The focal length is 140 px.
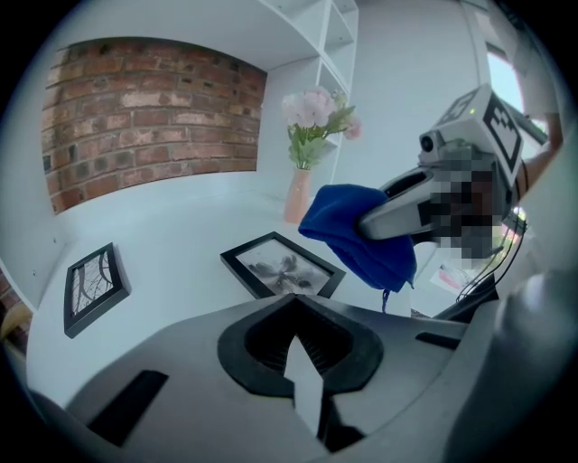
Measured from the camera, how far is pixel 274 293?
147 mm

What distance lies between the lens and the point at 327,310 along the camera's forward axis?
0.08 meters

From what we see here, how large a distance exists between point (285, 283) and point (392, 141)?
74.4 cm

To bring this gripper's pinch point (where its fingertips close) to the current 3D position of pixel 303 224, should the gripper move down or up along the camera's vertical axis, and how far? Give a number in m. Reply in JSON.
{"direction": "up", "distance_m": 0.057}

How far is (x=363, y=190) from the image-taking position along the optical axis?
107 mm

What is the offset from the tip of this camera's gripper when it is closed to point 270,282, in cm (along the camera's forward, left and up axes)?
(5.2, 3.4, -1.3)

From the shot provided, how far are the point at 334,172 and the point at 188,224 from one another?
2.164 ft

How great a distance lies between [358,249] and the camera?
11.1 centimetres

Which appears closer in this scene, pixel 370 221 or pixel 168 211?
pixel 370 221

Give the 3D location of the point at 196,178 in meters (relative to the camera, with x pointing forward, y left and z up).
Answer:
(0.364, 0.301, 0.160)

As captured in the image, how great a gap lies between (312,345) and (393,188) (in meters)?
0.16

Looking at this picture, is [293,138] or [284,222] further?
[284,222]

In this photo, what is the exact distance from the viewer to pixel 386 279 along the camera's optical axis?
0.12 meters

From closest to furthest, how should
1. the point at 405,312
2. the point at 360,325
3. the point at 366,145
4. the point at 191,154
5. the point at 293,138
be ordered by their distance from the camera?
the point at 360,325, the point at 405,312, the point at 293,138, the point at 191,154, the point at 366,145

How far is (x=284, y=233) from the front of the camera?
28.6 centimetres

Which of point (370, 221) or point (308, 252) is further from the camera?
point (308, 252)

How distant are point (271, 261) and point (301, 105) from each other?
9.48 inches

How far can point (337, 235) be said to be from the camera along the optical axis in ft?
0.35

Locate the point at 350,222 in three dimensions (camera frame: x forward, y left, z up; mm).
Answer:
(109, -50, 6)

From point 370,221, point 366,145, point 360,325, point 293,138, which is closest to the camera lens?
point 360,325

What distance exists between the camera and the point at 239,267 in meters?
0.17

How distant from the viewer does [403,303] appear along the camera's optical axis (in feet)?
0.52

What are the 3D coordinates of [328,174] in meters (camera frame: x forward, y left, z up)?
(0.633, -0.181, 0.273)

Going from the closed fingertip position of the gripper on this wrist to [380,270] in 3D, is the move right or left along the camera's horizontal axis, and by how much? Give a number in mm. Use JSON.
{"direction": "right", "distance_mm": 77}

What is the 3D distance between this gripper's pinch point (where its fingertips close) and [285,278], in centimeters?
6.5

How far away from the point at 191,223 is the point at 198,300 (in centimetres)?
20.3

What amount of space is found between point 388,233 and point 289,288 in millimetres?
123
